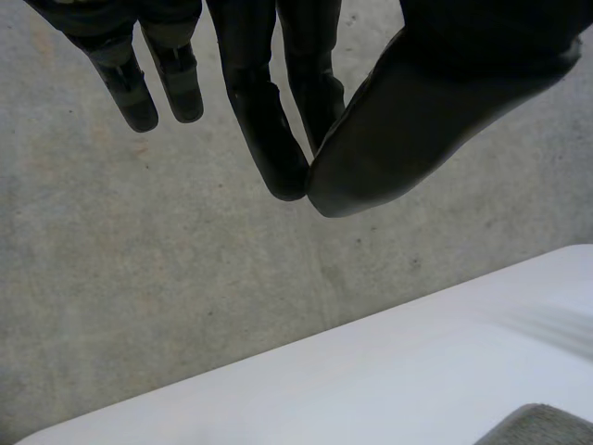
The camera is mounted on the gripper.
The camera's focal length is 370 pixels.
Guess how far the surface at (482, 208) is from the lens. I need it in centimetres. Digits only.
79.5

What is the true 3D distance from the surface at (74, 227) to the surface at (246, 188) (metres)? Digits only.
0.286

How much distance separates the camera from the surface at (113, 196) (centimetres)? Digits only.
59.8

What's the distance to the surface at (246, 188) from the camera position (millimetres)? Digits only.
656

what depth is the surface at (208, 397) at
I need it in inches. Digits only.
22.2

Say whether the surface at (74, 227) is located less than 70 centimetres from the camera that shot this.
yes

